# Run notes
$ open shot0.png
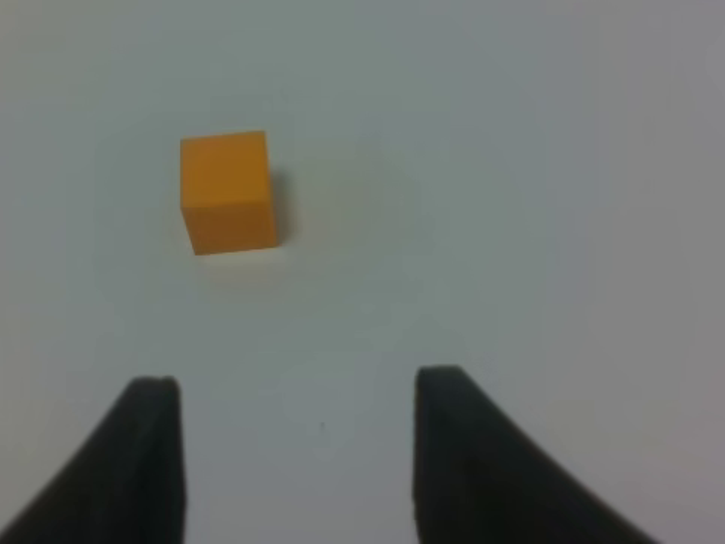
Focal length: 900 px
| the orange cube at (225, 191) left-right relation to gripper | Left. |
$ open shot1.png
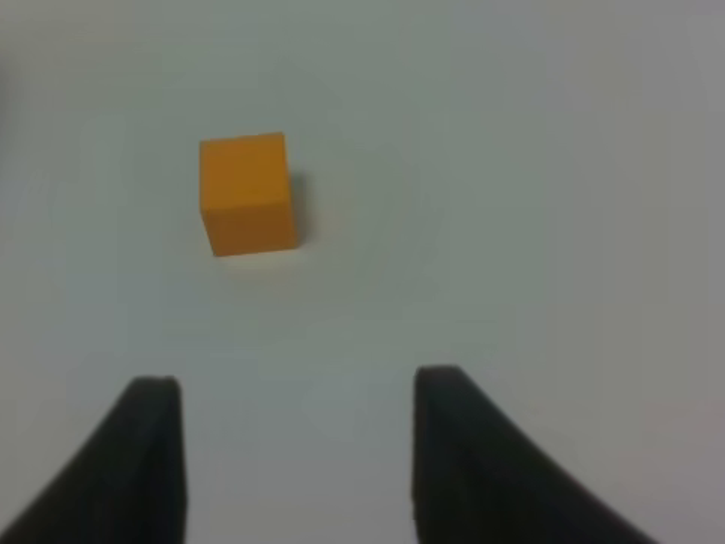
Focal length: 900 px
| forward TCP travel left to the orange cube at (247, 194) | 260 millimeters. |
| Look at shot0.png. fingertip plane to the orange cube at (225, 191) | 261 millimeters. |
